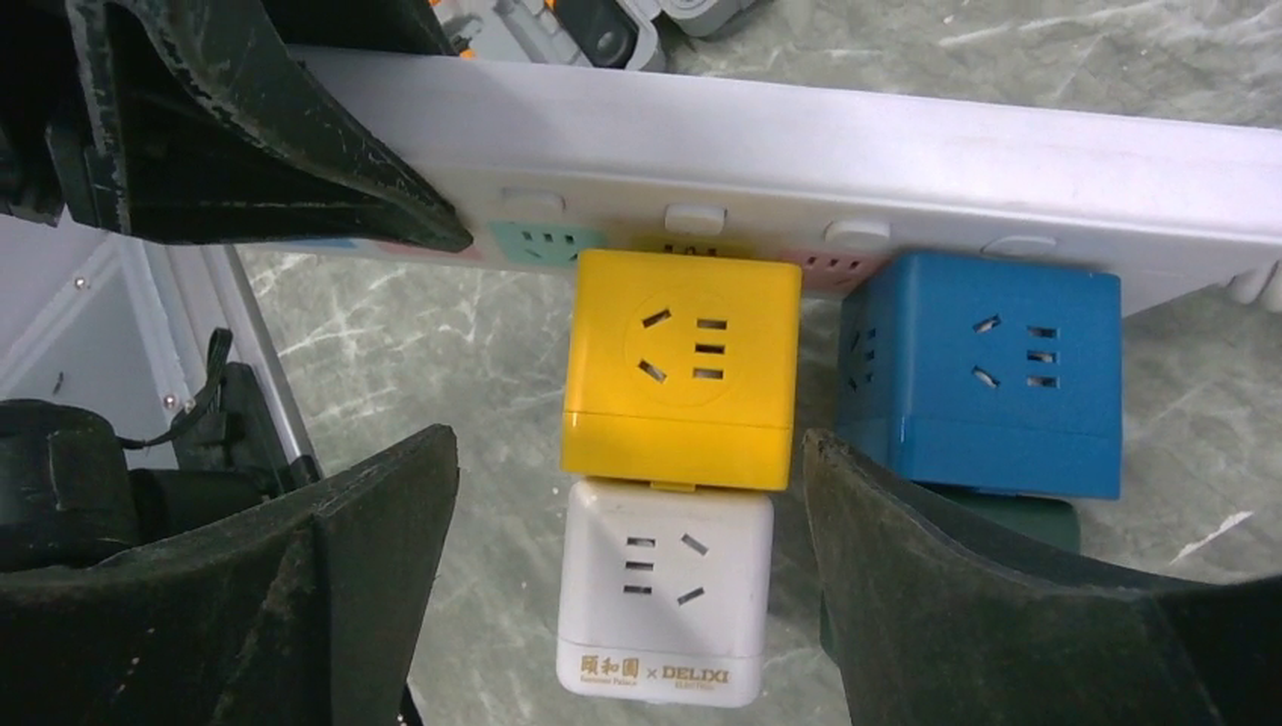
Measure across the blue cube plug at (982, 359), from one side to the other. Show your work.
Real span ≈ 5.9 cm
Edges: (976, 488), (988, 259)
Apparent span = √((988 - 976)² + (488 - 259)²) = 229 px
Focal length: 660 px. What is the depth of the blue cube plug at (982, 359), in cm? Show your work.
Distance from the camera = focal length × real span / apparent span = 660 × 5.9 / 229 = 17.0 cm
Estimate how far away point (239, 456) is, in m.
0.38
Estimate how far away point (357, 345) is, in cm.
36.9
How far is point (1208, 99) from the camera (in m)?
0.23
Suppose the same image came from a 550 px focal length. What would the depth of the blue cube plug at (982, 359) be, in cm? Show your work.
Distance from the camera = focal length × real span / apparent span = 550 × 5.9 / 229 = 14.2 cm
